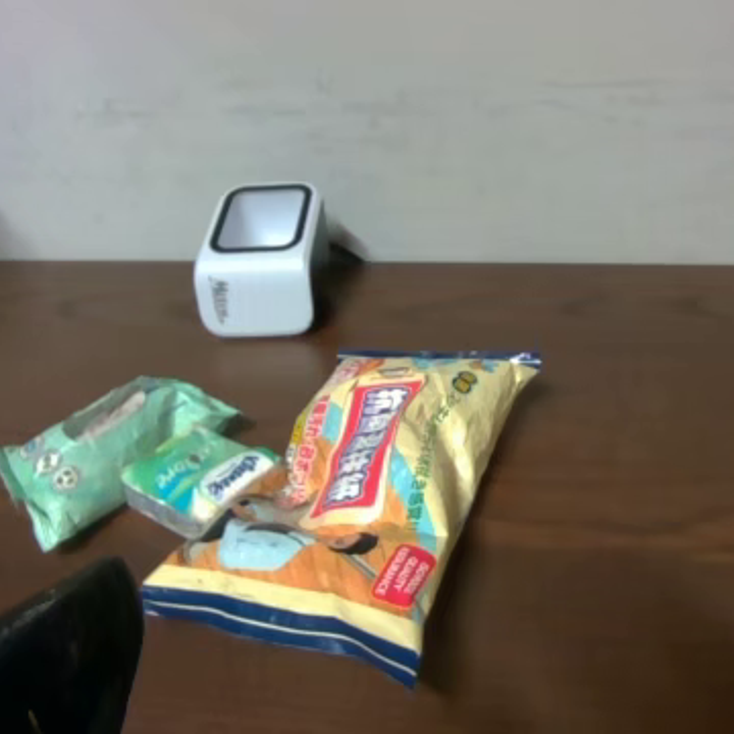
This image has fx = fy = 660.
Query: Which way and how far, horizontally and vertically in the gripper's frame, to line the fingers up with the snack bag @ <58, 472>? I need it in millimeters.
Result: Left by 203 millimeters; down by 114 millimeters.
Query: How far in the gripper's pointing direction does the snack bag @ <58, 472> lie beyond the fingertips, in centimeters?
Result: Around 20.2 centimeters.
